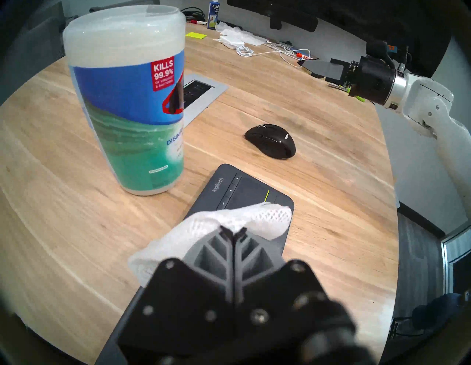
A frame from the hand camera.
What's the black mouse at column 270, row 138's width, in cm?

6.3 cm

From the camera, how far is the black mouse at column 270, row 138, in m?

0.335 m

